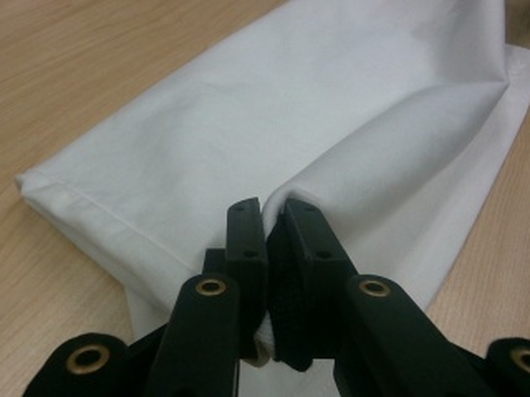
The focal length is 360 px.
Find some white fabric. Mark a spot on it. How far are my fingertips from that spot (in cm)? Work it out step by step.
Where the fingertips would meet: at (266, 222), depth ≈ 11.4 cm
White fabric: at (348, 110), depth ≈ 21.5 cm
Forward = object depth - fingertip depth = 21.5 - 11.4 = 10.1 cm
Right of the fingertips ≈ 5.8 cm
Down from the fingertips ≈ -6.1 cm
Straight-line distance = √(forward² + right² + down²) = √(10.1² + 5.8² + (-6.1)²) = 13.1 cm
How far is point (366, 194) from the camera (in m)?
0.13
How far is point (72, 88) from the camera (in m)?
0.25
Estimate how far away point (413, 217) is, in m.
0.17
